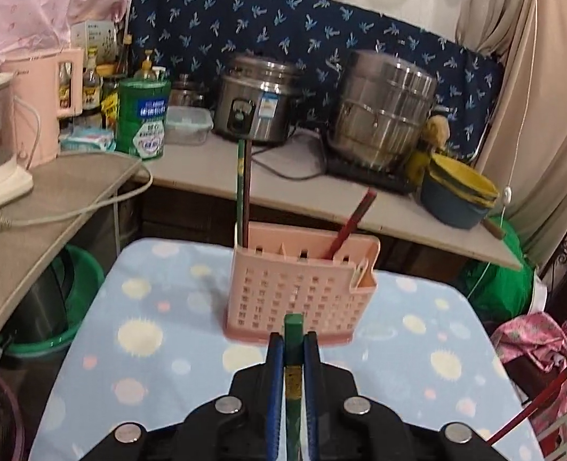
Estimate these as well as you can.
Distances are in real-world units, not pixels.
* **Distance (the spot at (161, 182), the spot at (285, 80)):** 47.0cm
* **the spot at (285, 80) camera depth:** 88.1cm
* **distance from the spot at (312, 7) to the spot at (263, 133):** 52.0cm
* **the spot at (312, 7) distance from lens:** 94.8cm
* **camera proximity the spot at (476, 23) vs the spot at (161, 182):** the spot at (161, 182)
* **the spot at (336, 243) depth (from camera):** 41.2cm
